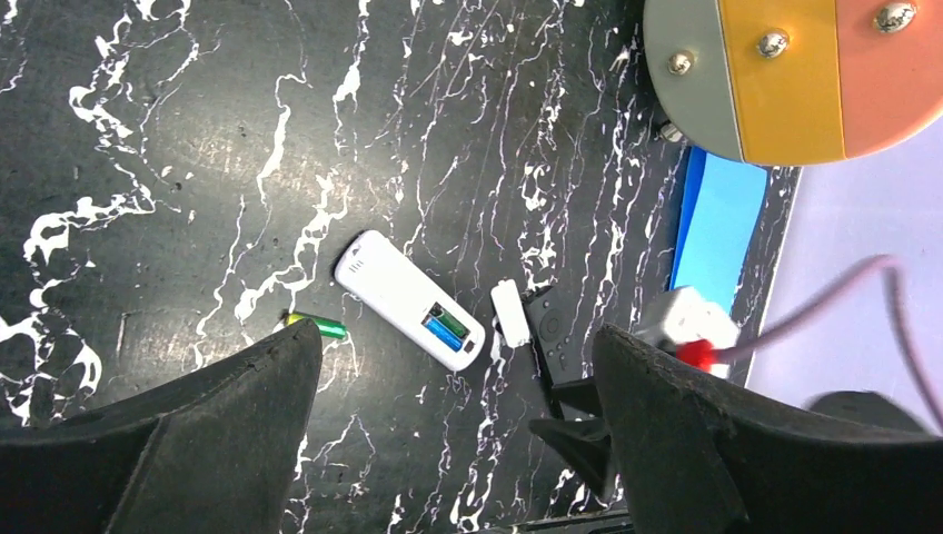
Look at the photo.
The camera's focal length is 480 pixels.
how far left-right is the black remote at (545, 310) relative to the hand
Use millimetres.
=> Right: 82 mm
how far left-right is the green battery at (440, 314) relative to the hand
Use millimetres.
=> Left: 15 mm
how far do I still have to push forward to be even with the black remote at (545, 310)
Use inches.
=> 7.4 in
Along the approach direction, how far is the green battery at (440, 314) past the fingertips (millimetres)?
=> 133 mm
